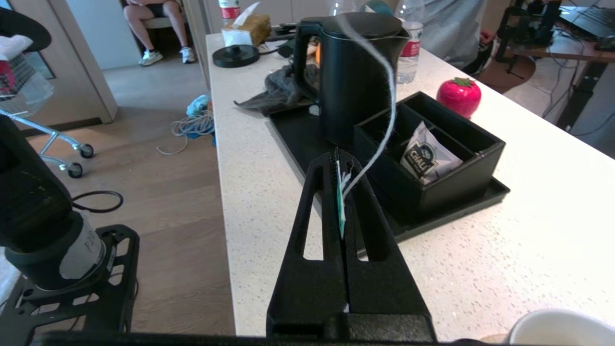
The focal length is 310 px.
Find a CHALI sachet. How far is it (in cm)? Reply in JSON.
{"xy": [425, 156], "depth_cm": 39.2}
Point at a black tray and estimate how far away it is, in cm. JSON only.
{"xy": [485, 197], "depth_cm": 41.8}
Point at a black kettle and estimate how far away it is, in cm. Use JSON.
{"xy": [355, 72], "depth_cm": 45.2}
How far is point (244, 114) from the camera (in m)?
0.652
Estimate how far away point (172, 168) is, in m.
1.933
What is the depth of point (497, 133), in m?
0.544
